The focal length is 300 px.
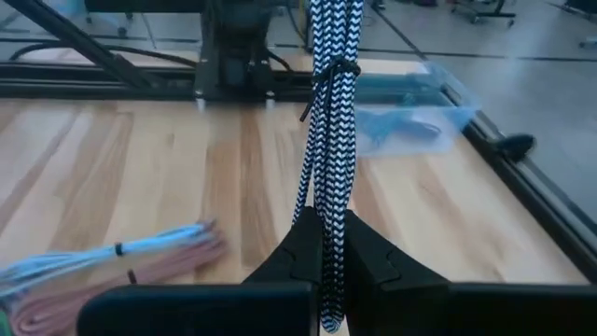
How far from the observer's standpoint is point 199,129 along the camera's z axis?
42.6 centimetres

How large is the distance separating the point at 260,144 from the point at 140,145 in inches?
6.10

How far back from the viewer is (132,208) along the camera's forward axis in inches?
12.54

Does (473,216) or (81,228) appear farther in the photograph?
(473,216)

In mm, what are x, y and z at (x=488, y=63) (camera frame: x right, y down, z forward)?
(1918, -1070, 3036)

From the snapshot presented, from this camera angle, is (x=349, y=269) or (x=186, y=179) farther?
(x=186, y=179)

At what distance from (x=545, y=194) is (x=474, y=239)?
133 mm

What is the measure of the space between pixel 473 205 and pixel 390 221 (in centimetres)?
11.9

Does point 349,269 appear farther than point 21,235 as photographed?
No

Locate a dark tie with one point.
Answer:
(354, 69)

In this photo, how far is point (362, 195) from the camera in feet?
1.211

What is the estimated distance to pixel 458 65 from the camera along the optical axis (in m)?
2.948

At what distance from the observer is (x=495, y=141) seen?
43.6cm

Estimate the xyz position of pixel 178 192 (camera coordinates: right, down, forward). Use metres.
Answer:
(-0.135, 0.026, 0.341)

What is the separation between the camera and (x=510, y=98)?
2.548 meters

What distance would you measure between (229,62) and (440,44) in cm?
349.5

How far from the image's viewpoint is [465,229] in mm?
348

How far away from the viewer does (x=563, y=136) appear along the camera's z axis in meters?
2.199
